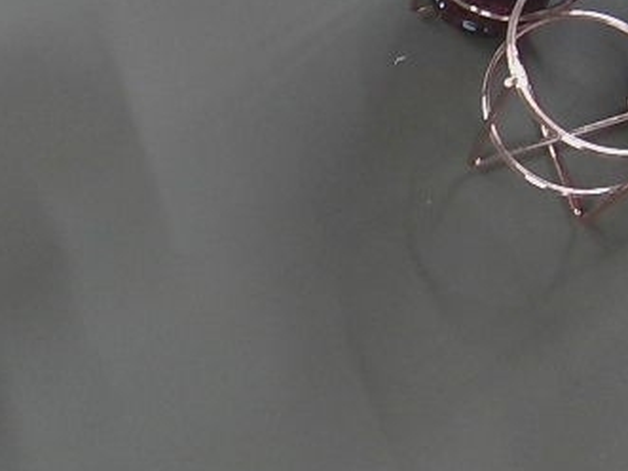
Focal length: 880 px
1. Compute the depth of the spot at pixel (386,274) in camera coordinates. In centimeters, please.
43.9 cm.
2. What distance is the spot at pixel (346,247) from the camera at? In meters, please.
0.442 m.
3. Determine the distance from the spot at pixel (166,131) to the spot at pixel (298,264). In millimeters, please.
99 mm.
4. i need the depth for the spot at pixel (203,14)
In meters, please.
0.470 m.
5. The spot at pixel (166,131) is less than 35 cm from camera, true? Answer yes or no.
No.
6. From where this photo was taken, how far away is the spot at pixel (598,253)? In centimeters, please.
43.9 cm.
